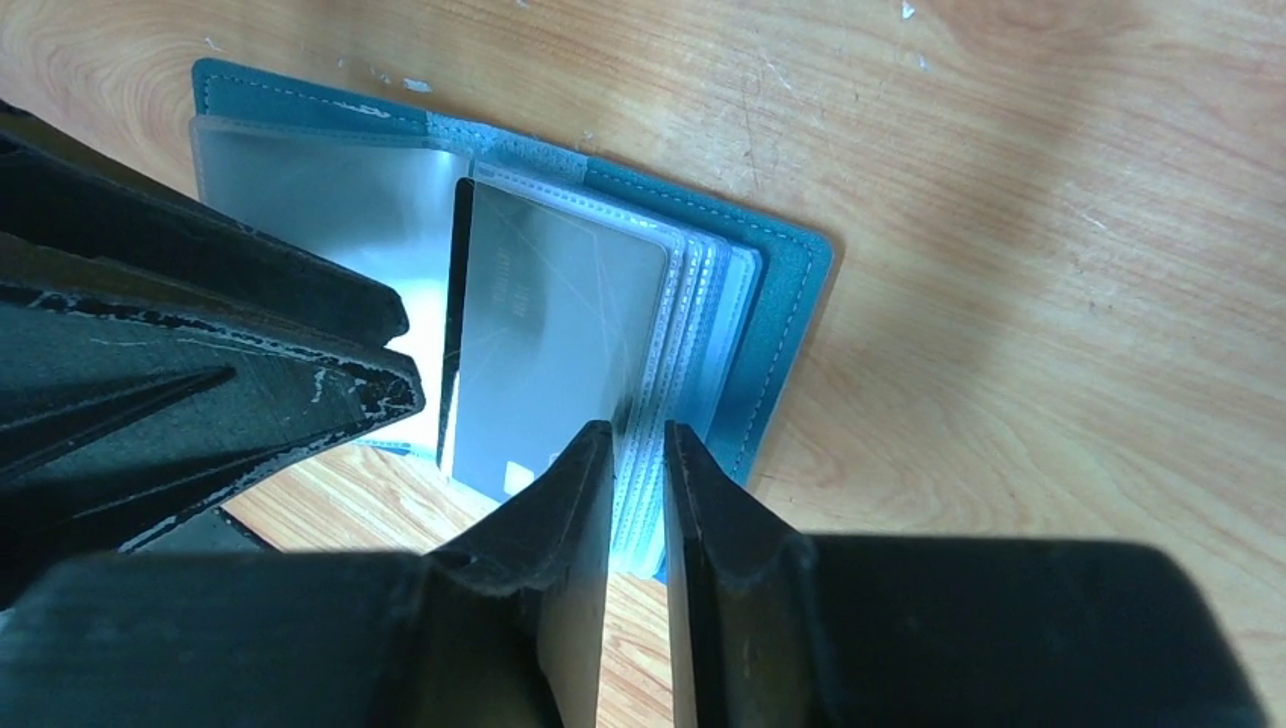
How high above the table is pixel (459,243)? 16 mm
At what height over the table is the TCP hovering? 20 mm
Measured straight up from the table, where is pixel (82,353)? 90 mm
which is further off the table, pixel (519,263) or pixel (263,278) Pixel (263,278)
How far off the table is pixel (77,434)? 93 mm
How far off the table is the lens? 135 mm
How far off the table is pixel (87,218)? 74 mm
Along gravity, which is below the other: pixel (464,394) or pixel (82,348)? Pixel (464,394)
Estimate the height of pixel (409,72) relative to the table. 0 mm
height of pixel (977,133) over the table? 0 mm
